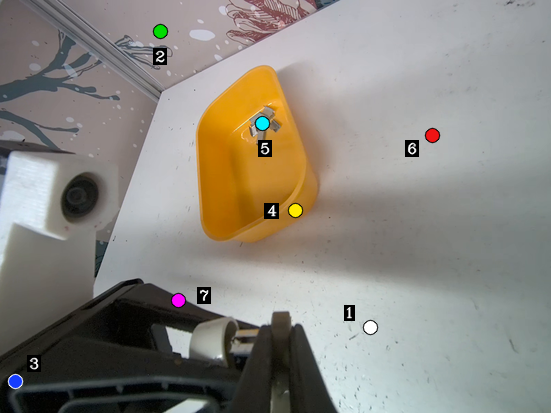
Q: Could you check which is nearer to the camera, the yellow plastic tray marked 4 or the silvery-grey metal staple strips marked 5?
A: The yellow plastic tray
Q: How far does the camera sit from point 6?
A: 251 mm
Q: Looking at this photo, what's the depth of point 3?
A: 82 mm
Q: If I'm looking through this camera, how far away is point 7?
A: 131 mm
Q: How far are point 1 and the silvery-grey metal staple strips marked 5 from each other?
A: 322 mm
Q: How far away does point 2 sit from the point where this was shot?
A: 580 mm
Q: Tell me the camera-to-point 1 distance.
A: 229 mm
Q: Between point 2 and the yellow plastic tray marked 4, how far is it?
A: 600 mm
